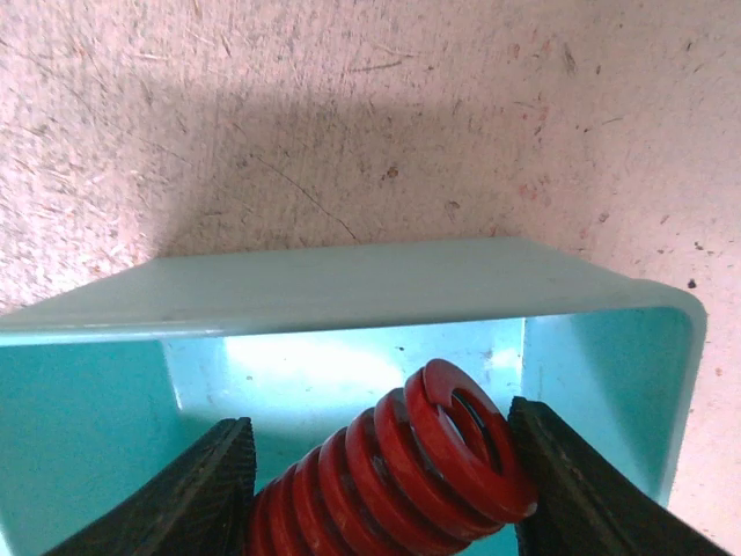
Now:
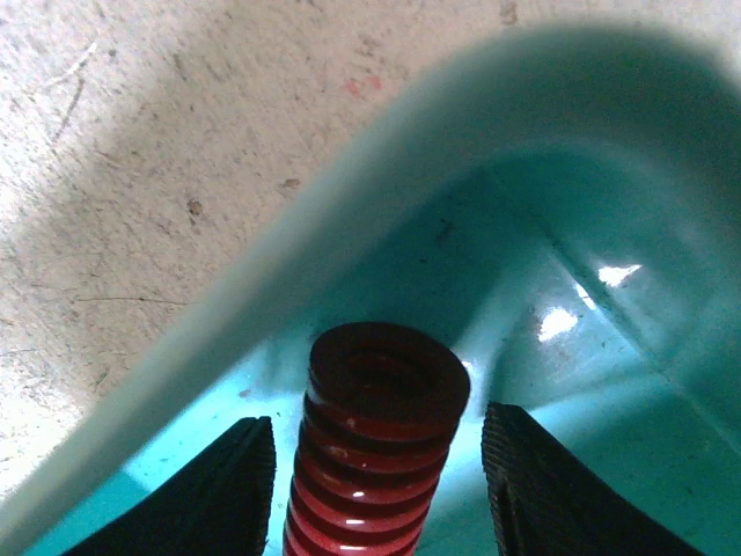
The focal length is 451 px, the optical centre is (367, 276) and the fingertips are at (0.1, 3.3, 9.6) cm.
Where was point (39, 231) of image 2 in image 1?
[280, 102]
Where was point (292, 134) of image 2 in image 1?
[477, 184]
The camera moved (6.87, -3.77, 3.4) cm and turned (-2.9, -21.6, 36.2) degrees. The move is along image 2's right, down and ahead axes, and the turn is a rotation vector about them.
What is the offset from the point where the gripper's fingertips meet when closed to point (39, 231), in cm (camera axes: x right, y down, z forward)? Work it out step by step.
Match in image 1: (280, 102)
Lens distortion: small
Without the rotation = (280, 102) rotated by (2.9, 21.6, -36.2) degrees = (349, 117)
Disparity in x = 349 - 39 = 310 px
Pixels from centre = 349 - 367 = -18 px
Depth = (focal length * move right - pixels from centre * move ahead) / disparity = (451 * 6.87 - (-18) * 3.4) / 310 = (3098.37 - (-61.2)) / 310 = 3159.57 / 310 = 10.2 cm
Right of the camera = (x - centre x) * depth / focal length = (39 - 367) * 10.2 / 451 = -7.4 cm
Down from the camera = (y - centre y) * depth / focal length = (231 - 276) * 10.2 / 451 = -1.0 cm
Offset = (right, down, depth) - fingertips = (-7.4, -1.0, 10.2) - (0.1, 3.3, 9.6) = (-7.5, -4.3, 0.6) cm
If I closed now, would that point be between the fingertips? no
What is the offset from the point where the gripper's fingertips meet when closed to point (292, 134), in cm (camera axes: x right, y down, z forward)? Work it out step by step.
Match in image 1: (477, 184)
Lens distortion: small
Without the rotation = (477, 184) rotated by (2.9, 21.6, -36.2) degrees = (572, 32)
Disparity in x = 572 - 292 = 280 px
Pixels from centre = 572 - 367 = 205 px
Depth = (focal length * move right - pixels from centre * move ahead) / disparity = (451 * 6.87 - 205 * 3.4) / 280 = (3098.37 - 697) / 280 = 2401.37 / 280 = 8.6 cm
Right of the camera = (x - centre x) * depth / focal length = (292 - 367) * 8.6 / 451 = -1.4 cm
Down from the camera = (y - centre y) * depth / focal length = (134 - 276) * 8.6 / 451 = -2.7 cm
Offset = (right, down, depth) - fingertips = (-1.4, -2.7, 8.6) - (0.1, 3.3, 9.6) = (-1.5, -6.0, -1.0) cm
If I closed now, would that point be between the fingertips? no
